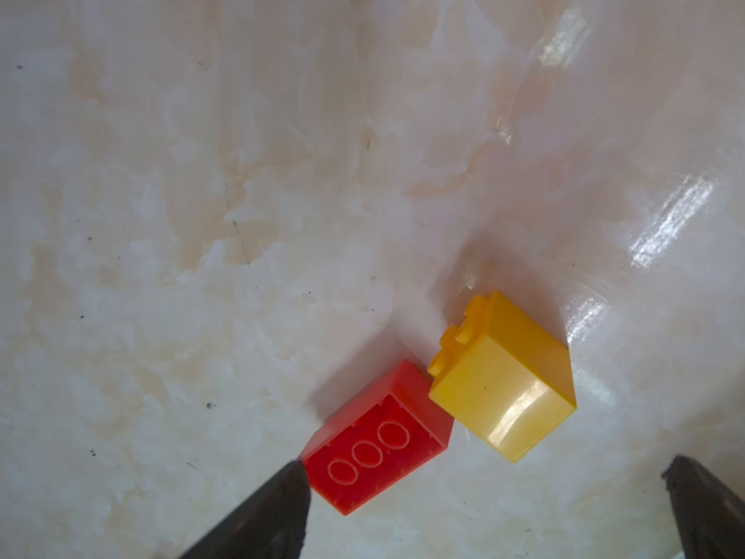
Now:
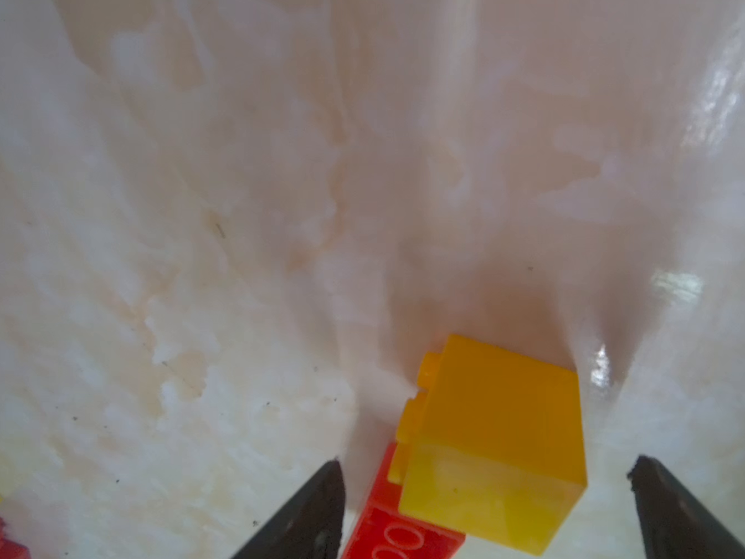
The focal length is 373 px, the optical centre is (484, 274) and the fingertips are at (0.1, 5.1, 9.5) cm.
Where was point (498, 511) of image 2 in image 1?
[506, 415]
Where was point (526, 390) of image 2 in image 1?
[541, 344]
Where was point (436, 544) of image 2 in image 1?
[417, 448]
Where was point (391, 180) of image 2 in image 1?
[515, 169]
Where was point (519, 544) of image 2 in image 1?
[504, 449]
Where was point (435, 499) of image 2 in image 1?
[463, 393]
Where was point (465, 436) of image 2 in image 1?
[512, 350]
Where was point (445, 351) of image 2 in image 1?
[494, 298]
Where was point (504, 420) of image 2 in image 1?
[532, 353]
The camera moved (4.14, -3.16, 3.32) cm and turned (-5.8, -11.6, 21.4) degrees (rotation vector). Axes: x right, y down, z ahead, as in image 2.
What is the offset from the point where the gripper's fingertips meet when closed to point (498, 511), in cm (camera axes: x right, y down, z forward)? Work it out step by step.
Same point in image 1: (506, 415)
Lens distortion: small
Without the rotation = (506, 415) rotated by (5.8, 11.6, -21.4) degrees = (625, 348)
Shift in y = 348 - 511 = -163 px
Pixels from centre = 348 - 274 = 74 px
Depth = (focal length · move down - pixels from centre · move ahead) / shift = (373 · (-3.16) - 74 · 3.32) / (-163) = (-1178.68 - 245.68) / (-163) = -1424.36 / (-163) = 8.7 cm
Right of the camera ≈ 0.3 cm
Down from the camera ≈ 5.2 cm
Offset = (right, down, depth) - fingertips = (0.3, 5.2, 8.7) - (0.1, 5.1, 9.5) = (0.2, 0.1, -0.8) cm
Between the fingers? yes
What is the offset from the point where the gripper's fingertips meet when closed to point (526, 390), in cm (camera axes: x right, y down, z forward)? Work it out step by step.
Same point in image 1: (541, 344)
Lens distortion: small
Without the rotation = (541, 344) rotated by (5.8, 11.6, -21.4) degrees = (635, 268)
Shift in y = 268 - 390 = -122 px
Pixels from centre = 268 - 274 = -6 px
Depth = (focal length · move down - pixels from centre · move ahead) / shift = (373 · (-3.16) - (-6) · 3.32) / (-122) = (-1178.68 - (-19.92)) / (-122) = -1158.76 / (-122) = 9.5 cm
Right of the camera ≈ 1.1 cm
Down from the camera ≈ 2.8 cm
Offset = (right, down, depth) - fingertips = (1.1, 2.8, 9.5) - (0.1, 5.1, 9.5) = (1.0, -2.3, 0.0) cm
Between the fingers? no
